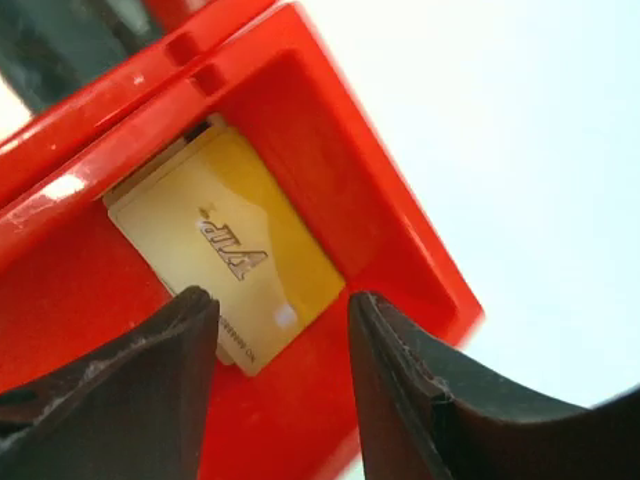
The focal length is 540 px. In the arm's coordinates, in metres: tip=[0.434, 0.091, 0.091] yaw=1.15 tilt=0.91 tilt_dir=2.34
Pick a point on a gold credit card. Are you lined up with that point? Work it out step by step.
Gold credit card: at (209, 217)
Spot straight below the gripper: (210, 274)
Error right in the image ≈ 0.000 m
Error up in the image ≈ 0.022 m
Image right, in the arm's axes = (cos(yaw), sin(yaw)) = (cos(1.15), sin(1.15)) = (0.408, 0.913)
Image up, in the arm's axes = (-sin(yaw), cos(yaw)) = (-0.913, 0.408)
Move = error right · image right + error up · image up = 0.000 · (0.408, 0.913) + 0.022 · (-0.913, 0.408) = (-0.020, 0.009) m
New position = tip + move = (0.434, 0.091) + (-0.020, 0.009) = (0.414, 0.100) m
Distance to move = √((-0.020)² + 0.009²) = 0.022 m
Lined up (within 0.02 m)? 0.022 ≥ 0.02, so no
